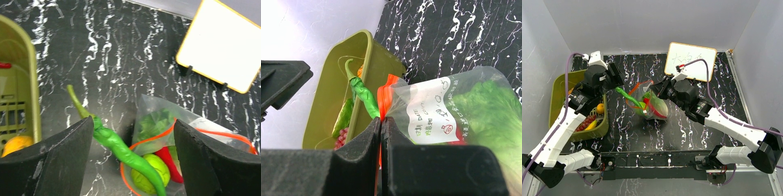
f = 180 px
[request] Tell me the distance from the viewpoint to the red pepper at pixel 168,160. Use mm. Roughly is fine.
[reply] approx. 317 millimetres
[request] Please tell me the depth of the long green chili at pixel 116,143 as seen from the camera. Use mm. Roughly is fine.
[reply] approx. 216 millimetres
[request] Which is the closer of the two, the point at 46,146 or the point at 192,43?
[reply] the point at 46,146
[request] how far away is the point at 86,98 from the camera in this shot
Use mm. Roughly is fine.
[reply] approx. 448 millimetres
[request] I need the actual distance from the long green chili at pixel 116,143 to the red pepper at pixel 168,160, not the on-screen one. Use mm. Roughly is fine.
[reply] approx. 145 millimetres
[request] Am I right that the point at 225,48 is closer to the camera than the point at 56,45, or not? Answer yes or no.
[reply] no
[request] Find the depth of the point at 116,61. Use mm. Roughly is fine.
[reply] approx. 503 millimetres
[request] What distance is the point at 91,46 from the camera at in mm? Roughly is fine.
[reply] approx. 491 millimetres
